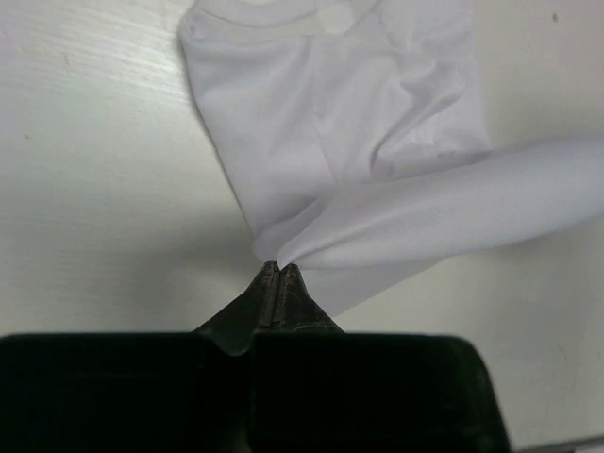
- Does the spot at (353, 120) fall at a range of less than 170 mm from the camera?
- No
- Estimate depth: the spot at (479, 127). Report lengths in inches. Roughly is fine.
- Around 13 in
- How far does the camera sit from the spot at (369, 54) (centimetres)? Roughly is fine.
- Around 28 cm
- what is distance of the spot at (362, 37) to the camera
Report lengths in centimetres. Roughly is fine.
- Around 28 cm
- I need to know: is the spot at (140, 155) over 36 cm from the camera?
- No
